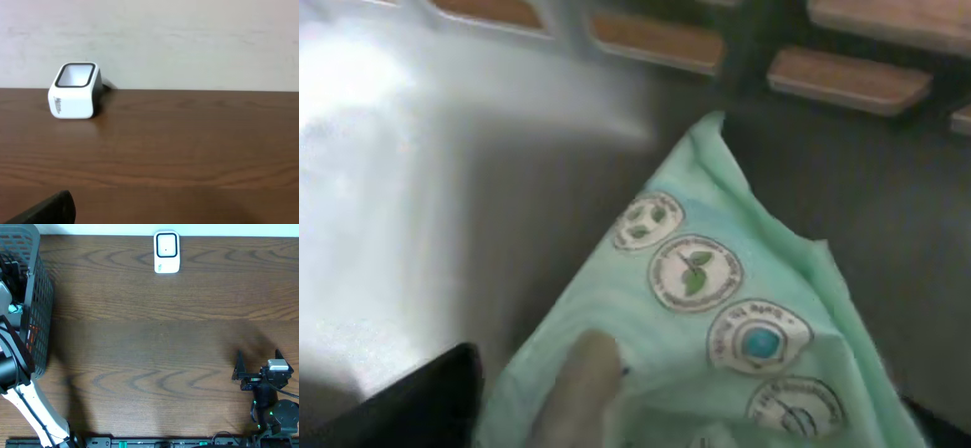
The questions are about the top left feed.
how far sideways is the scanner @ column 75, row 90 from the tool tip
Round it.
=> The left/right gap between the gripper fingers and the scanner @ column 75, row 90 measures 21 centimetres left.
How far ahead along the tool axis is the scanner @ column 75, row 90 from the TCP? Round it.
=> Looking down the gripper's axis, the fingertips are behind the scanner @ column 75, row 90 by 36 centimetres.
